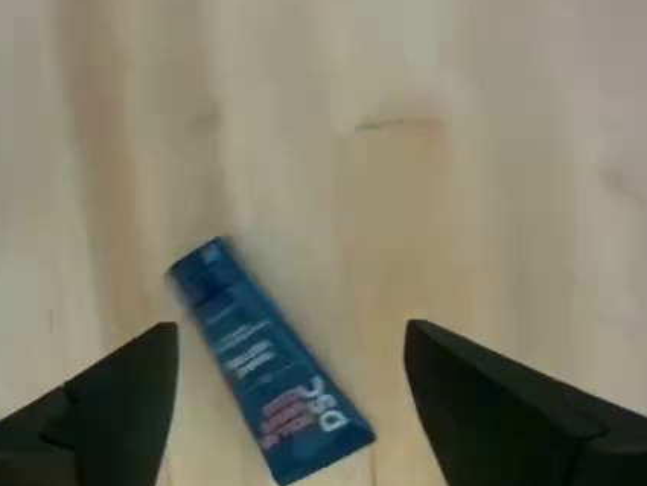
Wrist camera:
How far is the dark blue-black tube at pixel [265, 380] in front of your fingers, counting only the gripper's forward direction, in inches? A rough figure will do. roughly 3 inches
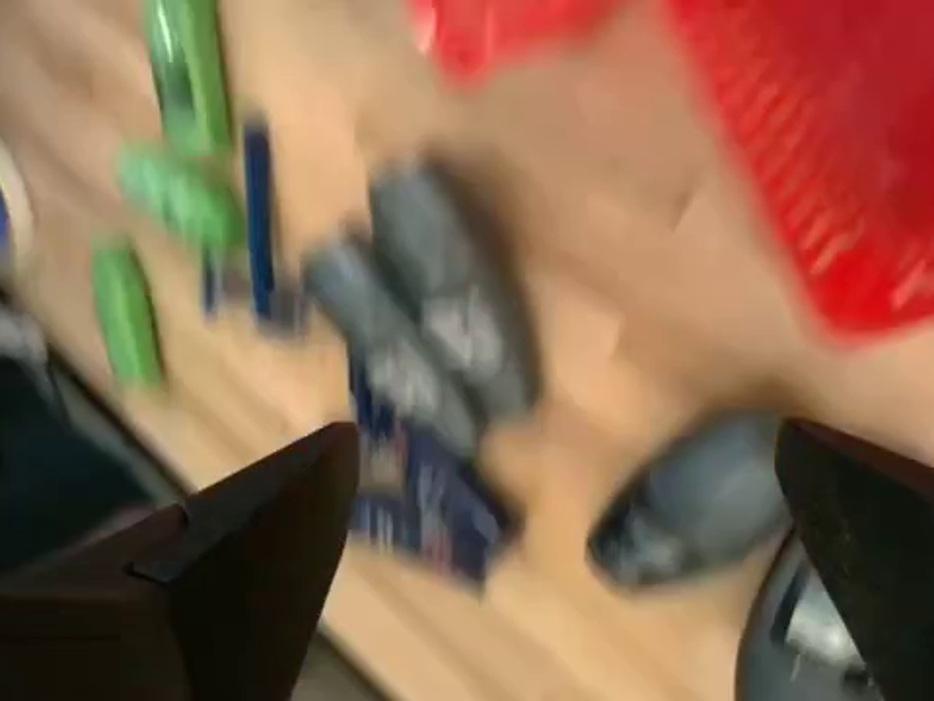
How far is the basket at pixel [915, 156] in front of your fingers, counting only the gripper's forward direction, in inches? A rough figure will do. roughly 3 inches
